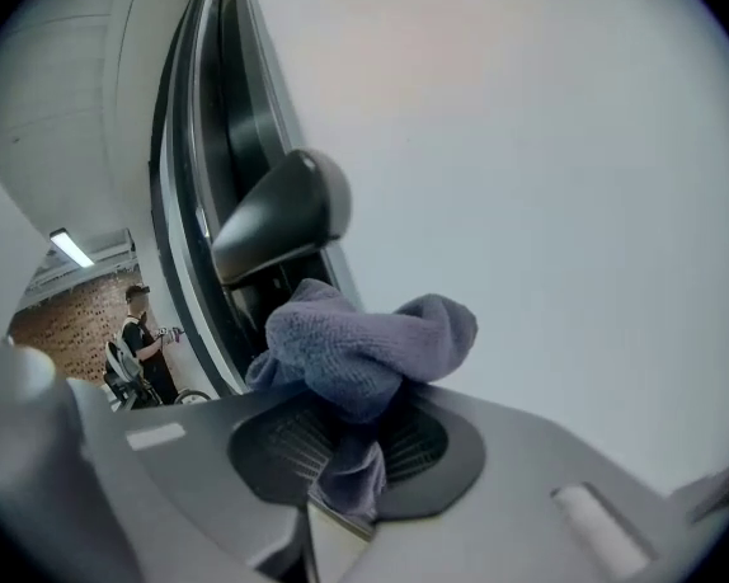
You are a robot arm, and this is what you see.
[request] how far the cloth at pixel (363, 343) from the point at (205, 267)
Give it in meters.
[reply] 0.178 meters
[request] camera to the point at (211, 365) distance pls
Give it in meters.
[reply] 1.283 meters
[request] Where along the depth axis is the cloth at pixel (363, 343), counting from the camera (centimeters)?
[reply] 7.1 centimeters
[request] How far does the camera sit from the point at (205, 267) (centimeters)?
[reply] 15.1 centimeters
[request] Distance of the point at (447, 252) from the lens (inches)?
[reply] 3.5 inches
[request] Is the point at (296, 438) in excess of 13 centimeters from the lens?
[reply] No
